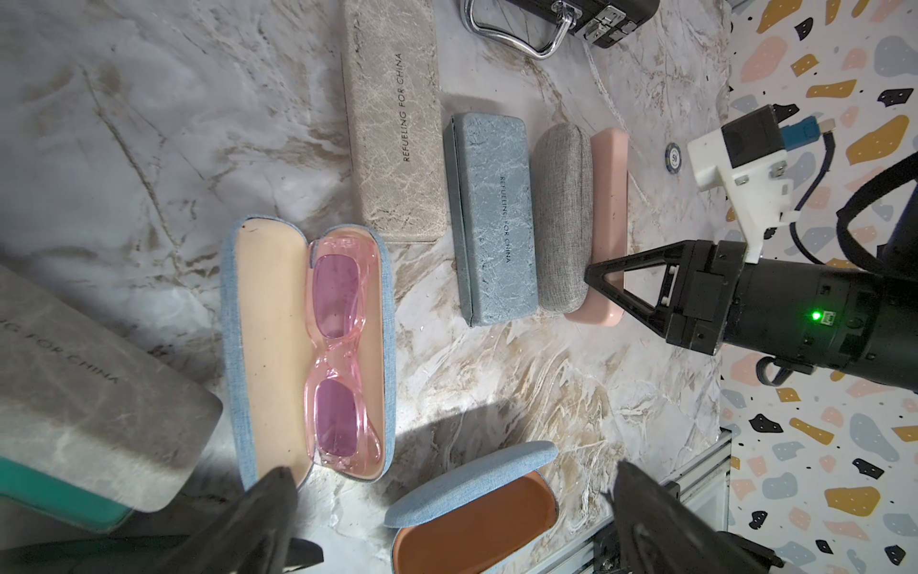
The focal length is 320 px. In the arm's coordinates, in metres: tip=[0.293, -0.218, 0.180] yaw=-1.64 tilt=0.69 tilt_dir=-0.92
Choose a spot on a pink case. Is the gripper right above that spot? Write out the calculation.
Pink case: at (610, 199)
Where the gripper would land: (346, 378)
Gap right in the picture ≈ 0.229 m
Gap up in the picture ≈ 0.127 m
Picture right, in the arm's axes = (cos(yaw), sin(yaw)) = (cos(-1.64), sin(-1.64)) = (-0.069, -0.998)
Picture up, in the arm's axes = (-sin(yaw), cos(yaw)) = (0.998, -0.069)
Move = gap right × picture right + gap up × picture up = 0.229 × (-0.069, -0.998) + 0.127 × (0.998, -0.069) = (0.111, -0.237) m
Target = tip + move = (0.293, -0.218) + (0.111, -0.237) = (0.404, -0.455) m
Length of the move = √(0.111² + (-0.237)²) = 0.262 m
Lined up (within 0.02 m)? 0.262 ≥ 0.02, so no
